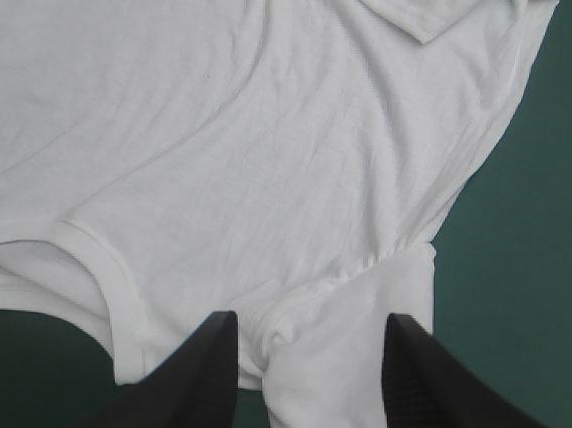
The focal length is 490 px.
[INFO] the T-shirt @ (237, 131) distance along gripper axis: 28.2 centimeters.
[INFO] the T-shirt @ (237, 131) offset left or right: Left 5.5 centimeters.
